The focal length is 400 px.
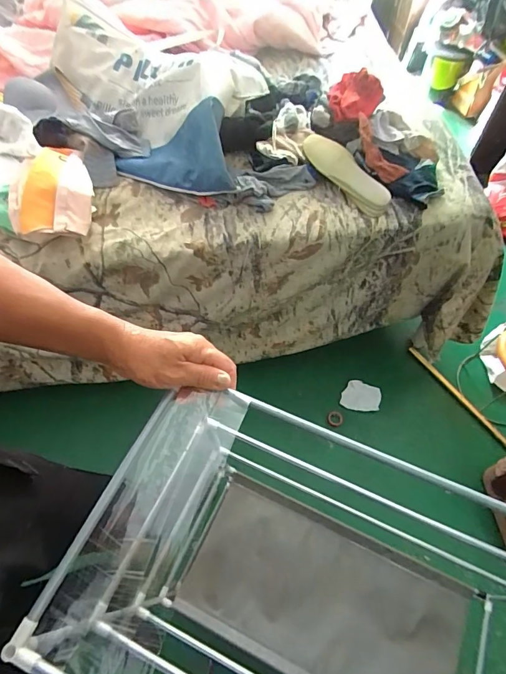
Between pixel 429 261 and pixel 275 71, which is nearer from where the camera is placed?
pixel 429 261

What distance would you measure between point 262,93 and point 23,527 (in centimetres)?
97.0

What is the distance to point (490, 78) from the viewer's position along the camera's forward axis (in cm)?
211.5

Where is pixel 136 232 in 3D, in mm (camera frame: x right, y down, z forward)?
(-257, -231, 879)

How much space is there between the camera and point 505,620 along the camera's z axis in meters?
1.07

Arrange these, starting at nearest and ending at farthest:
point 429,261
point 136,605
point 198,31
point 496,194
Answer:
point 136,605 < point 429,261 < point 198,31 < point 496,194

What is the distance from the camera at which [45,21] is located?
3.721ft

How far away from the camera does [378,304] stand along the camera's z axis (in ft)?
3.73

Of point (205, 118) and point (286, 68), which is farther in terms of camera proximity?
point (286, 68)

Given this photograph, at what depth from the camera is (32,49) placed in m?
1.08

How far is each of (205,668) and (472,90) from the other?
2.93 metres

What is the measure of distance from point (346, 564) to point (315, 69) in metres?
1.36

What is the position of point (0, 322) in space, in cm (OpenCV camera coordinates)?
(-21.9, -1.3, 34.8)

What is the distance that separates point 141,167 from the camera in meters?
0.93

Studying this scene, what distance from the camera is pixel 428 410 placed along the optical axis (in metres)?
1.42

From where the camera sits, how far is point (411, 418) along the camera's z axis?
139.7 centimetres

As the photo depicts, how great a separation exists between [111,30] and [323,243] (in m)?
0.82

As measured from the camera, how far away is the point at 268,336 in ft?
4.01

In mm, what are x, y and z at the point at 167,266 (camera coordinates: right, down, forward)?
(-189, -157, 887)

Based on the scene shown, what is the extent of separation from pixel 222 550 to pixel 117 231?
71.9 centimetres

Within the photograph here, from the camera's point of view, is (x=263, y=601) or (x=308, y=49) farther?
(x=308, y=49)

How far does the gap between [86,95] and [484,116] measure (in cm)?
223.7

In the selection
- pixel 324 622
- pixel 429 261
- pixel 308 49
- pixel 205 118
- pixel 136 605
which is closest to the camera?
pixel 136 605
